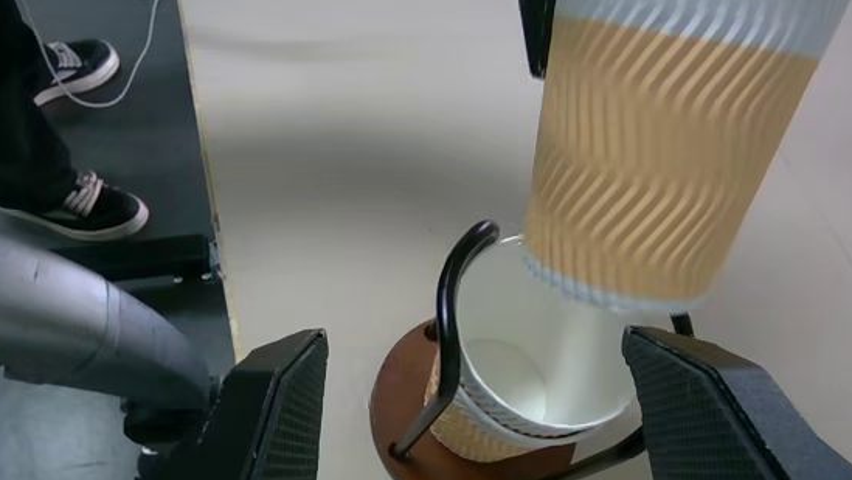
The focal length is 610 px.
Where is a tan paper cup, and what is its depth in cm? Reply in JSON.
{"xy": [689, 42], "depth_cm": 13.0}
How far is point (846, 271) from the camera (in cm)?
40.4
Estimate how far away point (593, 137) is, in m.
0.15
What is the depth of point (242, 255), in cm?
33.1
